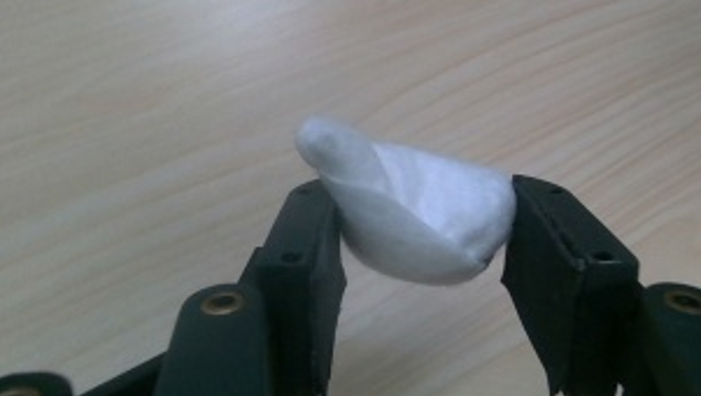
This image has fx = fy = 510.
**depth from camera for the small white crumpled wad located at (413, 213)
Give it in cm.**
9.3 cm

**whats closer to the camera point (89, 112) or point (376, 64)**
point (89, 112)

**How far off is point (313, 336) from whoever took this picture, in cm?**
7.6 cm

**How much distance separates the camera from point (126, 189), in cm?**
17.4 cm

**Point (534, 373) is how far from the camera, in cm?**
15.6 cm

